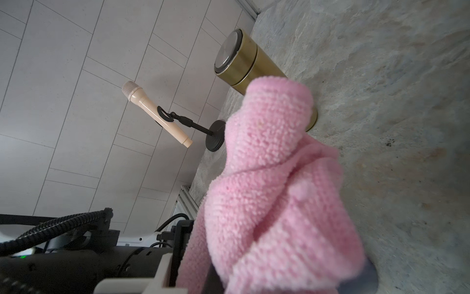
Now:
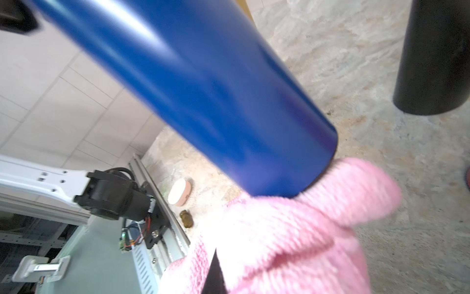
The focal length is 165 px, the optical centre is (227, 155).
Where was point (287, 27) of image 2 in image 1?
[310, 26]
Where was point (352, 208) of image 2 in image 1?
moved
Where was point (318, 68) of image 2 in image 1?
[362, 82]
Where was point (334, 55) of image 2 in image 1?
[381, 61]
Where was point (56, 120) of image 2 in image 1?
[118, 178]
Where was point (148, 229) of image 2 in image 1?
hidden
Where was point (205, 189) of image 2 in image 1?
hidden
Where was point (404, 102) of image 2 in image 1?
out of view
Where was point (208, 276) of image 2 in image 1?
moved
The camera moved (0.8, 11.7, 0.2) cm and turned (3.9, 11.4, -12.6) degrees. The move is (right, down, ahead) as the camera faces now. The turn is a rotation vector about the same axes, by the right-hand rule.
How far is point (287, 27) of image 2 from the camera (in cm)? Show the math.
Same point in image 1: (310, 26)
Lens distortion: small, but non-square pixels can throw off triangulation
Depth ≈ 48.7 cm
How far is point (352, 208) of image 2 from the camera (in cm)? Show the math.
Same point in image 1: it moved, so can't triangulate
Depth ≈ 6.2 cm
